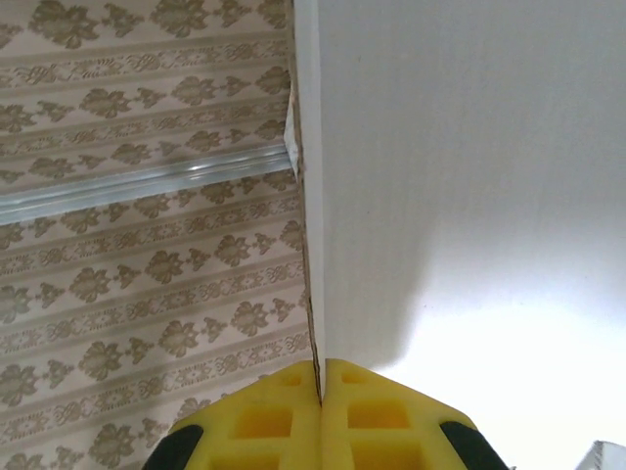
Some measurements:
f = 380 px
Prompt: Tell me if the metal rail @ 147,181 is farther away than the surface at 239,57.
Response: yes

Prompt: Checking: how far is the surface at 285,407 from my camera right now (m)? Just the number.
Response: 0.072

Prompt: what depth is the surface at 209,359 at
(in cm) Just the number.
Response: 70.2

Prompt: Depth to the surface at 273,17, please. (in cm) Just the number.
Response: 52.6

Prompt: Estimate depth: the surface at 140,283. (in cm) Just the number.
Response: 72.8

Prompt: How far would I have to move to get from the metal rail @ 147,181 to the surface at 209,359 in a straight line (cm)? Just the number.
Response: 37.8

